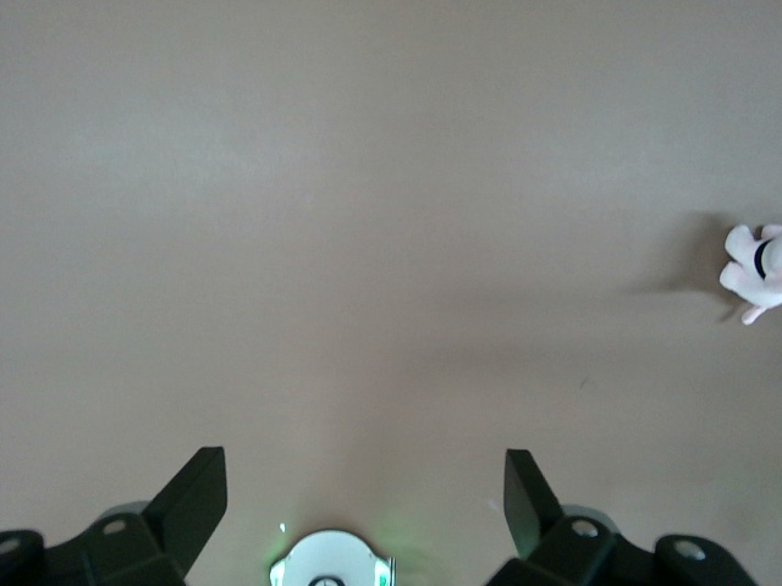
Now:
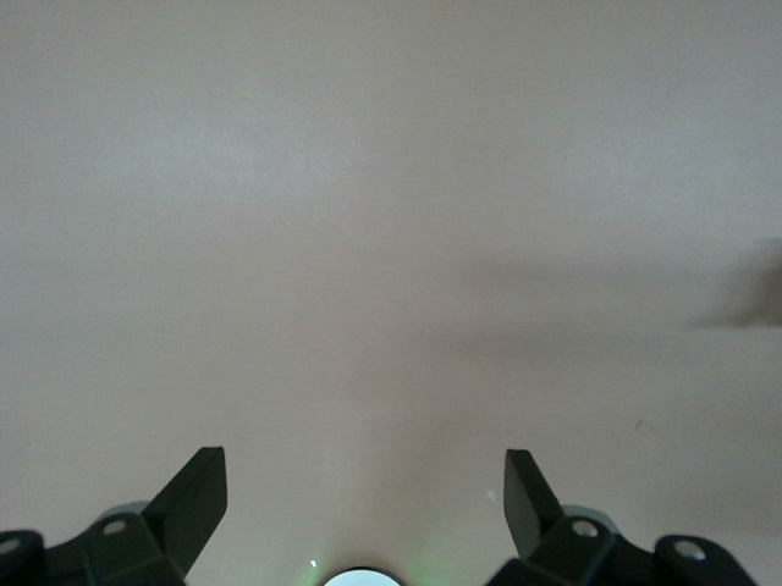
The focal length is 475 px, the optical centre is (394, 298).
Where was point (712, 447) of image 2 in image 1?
[649, 403]
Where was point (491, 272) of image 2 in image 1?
[446, 243]
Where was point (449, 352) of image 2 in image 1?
[408, 318]
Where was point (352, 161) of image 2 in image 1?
[316, 140]
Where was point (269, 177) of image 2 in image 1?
[237, 154]
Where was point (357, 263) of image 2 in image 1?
[321, 235]
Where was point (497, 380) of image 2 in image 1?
[454, 344]
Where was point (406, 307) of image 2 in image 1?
[368, 276]
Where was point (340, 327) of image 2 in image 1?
[306, 297]
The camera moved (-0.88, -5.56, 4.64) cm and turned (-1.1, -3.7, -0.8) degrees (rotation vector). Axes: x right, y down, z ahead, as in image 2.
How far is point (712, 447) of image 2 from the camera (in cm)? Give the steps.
Same point in image 1: (649, 403)
Lens distortion: small
Corrected for the turn = (649, 403) rotated by (1.1, 3.7, 0.8) degrees = (687, 401)
Shift in y = 401 - 447 = -46 px
Pixels from centre = 401 - 298 = 103 px
Depth = (focal length * move down - pixels from centre * move ahead) / shift = (475 * (-5.56) - 103 * 4.64) / (-46) = (-2641 - 477.92) / (-46) = -3118.92 / (-46) = 67.8 cm
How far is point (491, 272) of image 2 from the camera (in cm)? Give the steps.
Same point in image 1: (446, 243)
Lens distortion: small
Corrected for the turn = (446, 243) rotated by (1.1, 3.7, 0.8) degrees = (478, 234)
Shift in y = 234 - 272 = -38 px
Pixels from centre = 234 - 298 = -64 px
Depth = (focal length * move down - pixels from centre * move ahead) / shift = (475 * (-5.56) - (-64) * 4.64) / (-38) = (-2641 - (-296.96)) / (-38) = -2344.04 / (-38) = 61.7 cm
